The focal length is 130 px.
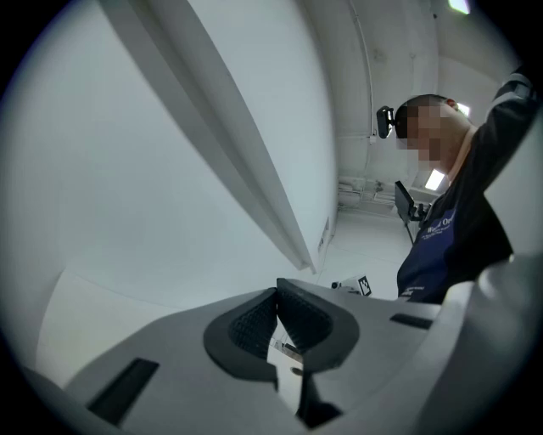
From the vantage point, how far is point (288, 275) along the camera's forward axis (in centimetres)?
140.8

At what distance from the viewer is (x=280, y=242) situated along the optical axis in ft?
3.47

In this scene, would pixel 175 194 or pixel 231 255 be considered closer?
pixel 175 194

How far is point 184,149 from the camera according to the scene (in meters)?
0.35

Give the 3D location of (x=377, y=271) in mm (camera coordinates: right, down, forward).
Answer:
(1908, 1013, 1867)

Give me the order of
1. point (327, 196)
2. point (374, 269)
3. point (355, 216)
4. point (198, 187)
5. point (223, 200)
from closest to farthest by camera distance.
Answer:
1. point (198, 187)
2. point (223, 200)
3. point (327, 196)
4. point (374, 269)
5. point (355, 216)

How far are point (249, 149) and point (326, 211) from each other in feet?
4.71

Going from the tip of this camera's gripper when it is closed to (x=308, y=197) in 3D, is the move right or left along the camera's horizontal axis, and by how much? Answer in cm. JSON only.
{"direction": "right", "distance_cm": 24.9}

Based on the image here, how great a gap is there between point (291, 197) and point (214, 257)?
0.49 m

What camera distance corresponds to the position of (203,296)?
518 millimetres

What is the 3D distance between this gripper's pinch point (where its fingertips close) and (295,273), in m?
1.71

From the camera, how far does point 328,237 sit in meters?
2.37

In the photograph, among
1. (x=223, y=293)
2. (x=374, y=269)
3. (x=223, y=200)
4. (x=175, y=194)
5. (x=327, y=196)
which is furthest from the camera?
(x=374, y=269)

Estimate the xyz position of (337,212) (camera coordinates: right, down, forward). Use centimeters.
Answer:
(150.0, -8.5, 286.2)

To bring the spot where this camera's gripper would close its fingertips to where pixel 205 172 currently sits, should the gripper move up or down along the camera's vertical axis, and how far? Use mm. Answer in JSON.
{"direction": "up", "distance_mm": 217}

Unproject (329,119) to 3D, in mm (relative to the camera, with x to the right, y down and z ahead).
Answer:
(608, -1065, 1142)

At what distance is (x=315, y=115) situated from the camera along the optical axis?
78.0 centimetres

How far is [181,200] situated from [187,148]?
17.8cm

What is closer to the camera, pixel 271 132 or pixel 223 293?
pixel 271 132

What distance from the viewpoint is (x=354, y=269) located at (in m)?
2.06

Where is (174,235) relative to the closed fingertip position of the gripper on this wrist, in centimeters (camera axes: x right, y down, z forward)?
(-36.0, 1.5, 27.3)

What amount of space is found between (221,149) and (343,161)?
2.12m

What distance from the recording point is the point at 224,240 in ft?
1.89

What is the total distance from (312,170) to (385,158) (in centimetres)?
183.4

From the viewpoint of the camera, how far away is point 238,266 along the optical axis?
2.267 feet

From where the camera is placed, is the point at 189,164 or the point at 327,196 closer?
the point at 189,164

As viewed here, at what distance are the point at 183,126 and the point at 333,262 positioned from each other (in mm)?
2709
